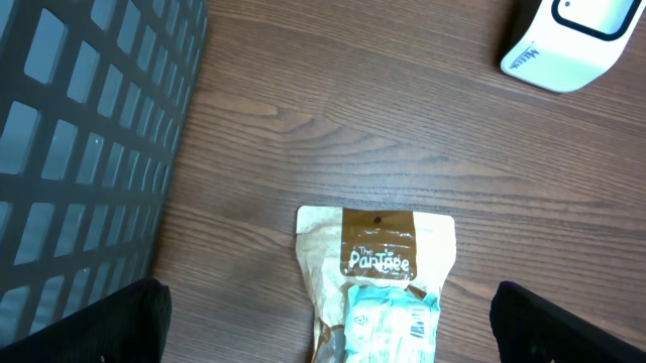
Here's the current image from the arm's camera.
Prompt: Depth-wise, which is further back, the surface at [127, 163] or the surface at [250, 59]? Reply in plain English.
Response: The surface at [250, 59] sits farther back.

Prompt: Depth-wise, which is further back, the surface at [614, 229] or the surface at [68, 55]? Reply in plain English.
Response: The surface at [614, 229] sits farther back.

Prompt: How much is the distance from the surface at [248, 152] to the surface at [250, 59], in inches? A rough figure will do. Reply in plain English.
Response: Best guess: 4 inches.

Prompt: Kindly provide the distance between the surface at [320, 71] and the surface at [127, 163]. Measure in inches. A rough figure will do. Reply in plain English.
Response: approx 9 inches

Prompt: How far away does the surface at [320, 71] sit from the point where this was shot, in inches? A rough figure will do. Reply in plain English.
Response: The camera is 14 inches from the surface at [320, 71].

Prompt: Estimate how far from the lens the surface at [580, 77] is. Measure in inches. A rough figure will do. Reply in plain English.
Response: Maybe 13 inches.

Prompt: In the actual world, the surface at [68, 55] is how far from the surface at [614, 229], in inches? A rough figure will do. Reply in plain English.
Response: Around 19 inches.

Prompt: What's the distance to the surface at [248, 152] from the camera position, in inches? A rough figure will do. Reply in plain English.
Response: It's roughly 13 inches from the lens.

